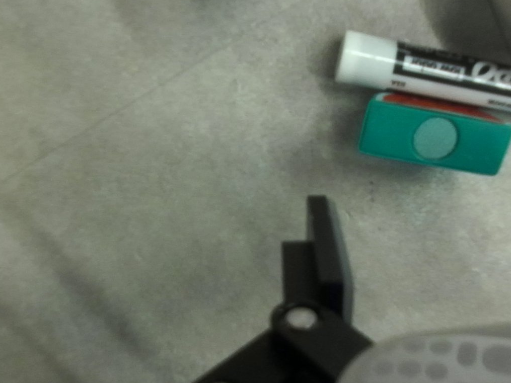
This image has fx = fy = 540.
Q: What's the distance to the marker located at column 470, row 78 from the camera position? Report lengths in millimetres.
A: 190 millimetres.
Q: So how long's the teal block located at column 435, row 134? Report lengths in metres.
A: 0.052 metres.
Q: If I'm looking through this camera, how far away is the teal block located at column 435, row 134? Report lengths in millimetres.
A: 191 millimetres.
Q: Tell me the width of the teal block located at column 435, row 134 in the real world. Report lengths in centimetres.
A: 2.3 centimetres.
